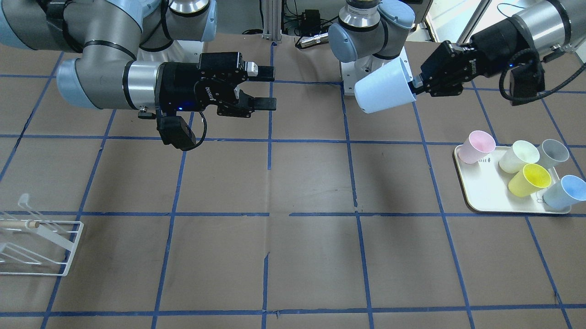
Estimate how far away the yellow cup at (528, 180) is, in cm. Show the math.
Actual span ≈ 7.0 cm
Edges: (522, 167), (533, 192)
Span in the image = sqrt((533 - 522)^2 + (192 - 167)^2) = 27 px
Focal length ≈ 320 px
Distance = focal length * actual span / span in the image = 320 * 7.0 / 27 = 83.0 cm
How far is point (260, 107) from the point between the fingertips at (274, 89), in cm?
5.2
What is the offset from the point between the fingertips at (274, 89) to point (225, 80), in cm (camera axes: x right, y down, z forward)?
-7.2, -0.7, -3.1
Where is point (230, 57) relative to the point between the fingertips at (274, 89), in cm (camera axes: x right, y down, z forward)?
-5.8, -2.8, -6.8
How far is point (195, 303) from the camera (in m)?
0.734
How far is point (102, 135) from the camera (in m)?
0.950
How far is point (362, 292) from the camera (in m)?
0.766
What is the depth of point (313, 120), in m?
1.020
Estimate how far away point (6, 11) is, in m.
0.482
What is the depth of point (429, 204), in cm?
89.2
